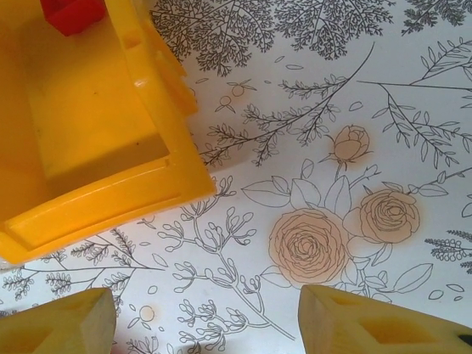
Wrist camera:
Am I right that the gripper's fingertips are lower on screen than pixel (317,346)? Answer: No.
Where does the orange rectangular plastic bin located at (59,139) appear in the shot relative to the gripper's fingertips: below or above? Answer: In the shot, the orange rectangular plastic bin located at (59,139) is above the gripper's fingertips.
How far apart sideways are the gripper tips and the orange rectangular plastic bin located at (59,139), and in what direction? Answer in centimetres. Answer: Should be 9.3 centimetres to the left.
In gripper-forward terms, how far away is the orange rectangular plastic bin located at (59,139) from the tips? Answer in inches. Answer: Roughly 5.3 inches.
